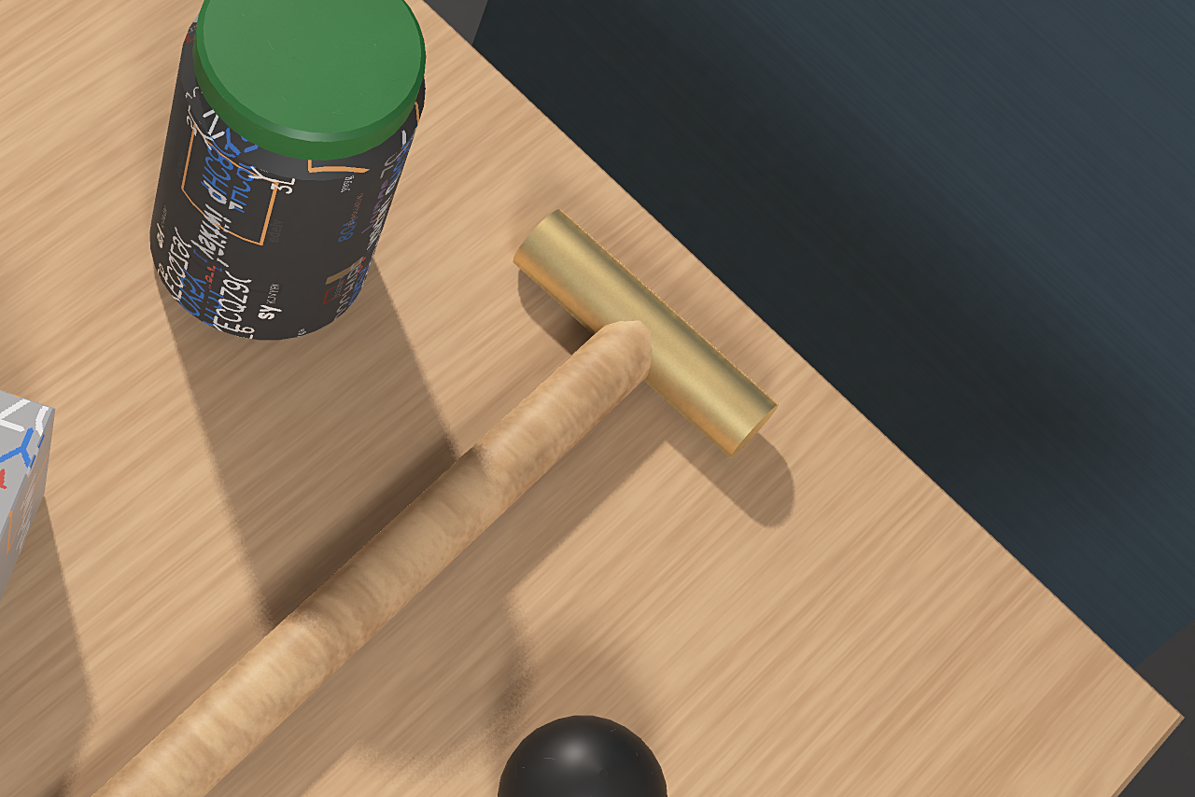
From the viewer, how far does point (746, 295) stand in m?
1.423

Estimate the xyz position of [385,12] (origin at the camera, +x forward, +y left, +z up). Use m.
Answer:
(0.801, 0.069, 0.126)

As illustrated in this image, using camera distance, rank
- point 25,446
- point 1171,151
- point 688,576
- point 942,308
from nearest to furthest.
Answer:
1. point 25,446
2. point 688,576
3. point 1171,151
4. point 942,308

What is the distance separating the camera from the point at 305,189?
79.4cm

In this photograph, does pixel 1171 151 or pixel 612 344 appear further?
pixel 1171 151

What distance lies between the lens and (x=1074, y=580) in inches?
53.94

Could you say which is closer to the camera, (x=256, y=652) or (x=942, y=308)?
(x=256, y=652)

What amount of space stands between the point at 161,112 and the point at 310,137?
0.167 meters

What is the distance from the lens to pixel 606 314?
90.5 centimetres

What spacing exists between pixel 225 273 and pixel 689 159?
57.2 centimetres

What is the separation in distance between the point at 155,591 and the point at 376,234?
0.145 meters

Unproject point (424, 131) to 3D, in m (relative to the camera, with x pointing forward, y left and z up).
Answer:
(0.948, 0.067, 0.103)

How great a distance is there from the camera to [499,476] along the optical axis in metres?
0.860

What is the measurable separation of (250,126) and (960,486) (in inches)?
27.78

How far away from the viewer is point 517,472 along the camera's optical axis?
86.4cm

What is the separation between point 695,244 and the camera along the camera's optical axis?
4.684 ft

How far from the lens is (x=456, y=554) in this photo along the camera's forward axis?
853mm

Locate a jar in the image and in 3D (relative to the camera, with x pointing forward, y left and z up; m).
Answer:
(284, 158), at (0.785, 0.100, 0.077)
